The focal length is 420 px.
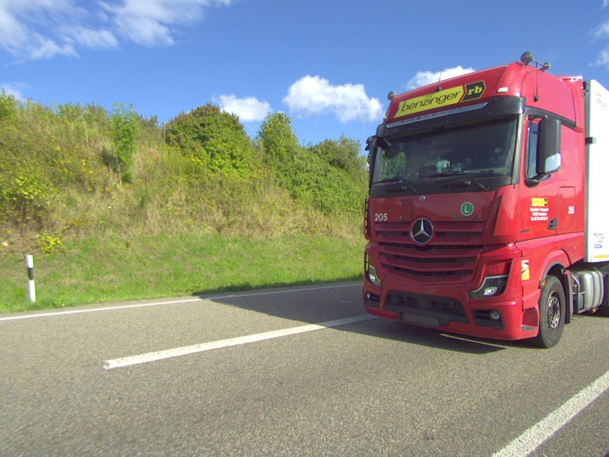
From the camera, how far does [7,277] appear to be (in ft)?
36.0

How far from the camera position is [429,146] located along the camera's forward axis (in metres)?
8.08

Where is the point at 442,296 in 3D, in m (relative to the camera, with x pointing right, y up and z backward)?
(1.88, -0.90, -5.87)

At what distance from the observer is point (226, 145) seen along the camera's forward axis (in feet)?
74.3

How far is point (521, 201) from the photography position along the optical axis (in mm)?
5369

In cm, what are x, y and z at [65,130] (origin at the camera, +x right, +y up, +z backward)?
(-1037, 410, -1805)

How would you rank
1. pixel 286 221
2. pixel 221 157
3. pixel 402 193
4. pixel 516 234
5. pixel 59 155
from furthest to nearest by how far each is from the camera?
pixel 221 157
pixel 286 221
pixel 59 155
pixel 402 193
pixel 516 234

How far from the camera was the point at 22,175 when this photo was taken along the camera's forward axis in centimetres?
1237

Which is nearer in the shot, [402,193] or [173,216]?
[402,193]

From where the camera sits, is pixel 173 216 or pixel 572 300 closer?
pixel 572 300

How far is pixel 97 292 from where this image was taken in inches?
448

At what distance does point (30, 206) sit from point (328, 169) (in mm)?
17684

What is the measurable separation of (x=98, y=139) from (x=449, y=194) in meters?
18.4

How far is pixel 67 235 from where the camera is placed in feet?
44.6

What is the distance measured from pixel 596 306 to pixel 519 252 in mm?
3608

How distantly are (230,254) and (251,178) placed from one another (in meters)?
8.25

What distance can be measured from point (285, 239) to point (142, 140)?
30.1ft

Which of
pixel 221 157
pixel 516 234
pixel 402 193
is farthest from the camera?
pixel 221 157

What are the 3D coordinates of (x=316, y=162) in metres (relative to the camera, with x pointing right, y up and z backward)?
(0.72, 4.06, -27.15)

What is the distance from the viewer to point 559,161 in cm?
602

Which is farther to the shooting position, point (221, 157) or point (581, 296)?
point (221, 157)

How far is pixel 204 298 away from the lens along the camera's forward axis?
9635 millimetres

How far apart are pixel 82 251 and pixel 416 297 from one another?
11.0m
